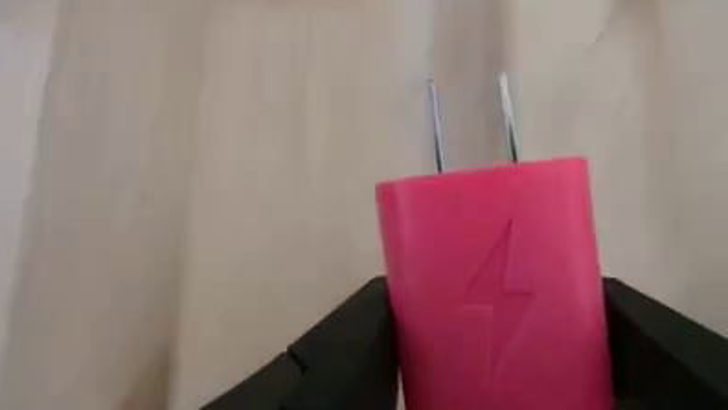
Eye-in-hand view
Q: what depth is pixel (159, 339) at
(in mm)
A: 170mm
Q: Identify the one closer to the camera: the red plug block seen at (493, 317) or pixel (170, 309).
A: the red plug block seen at (493, 317)
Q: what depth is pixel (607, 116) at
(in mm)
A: 169mm
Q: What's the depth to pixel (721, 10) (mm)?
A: 173mm
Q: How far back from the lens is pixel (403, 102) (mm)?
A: 177mm
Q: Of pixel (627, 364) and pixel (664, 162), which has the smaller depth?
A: pixel (627, 364)
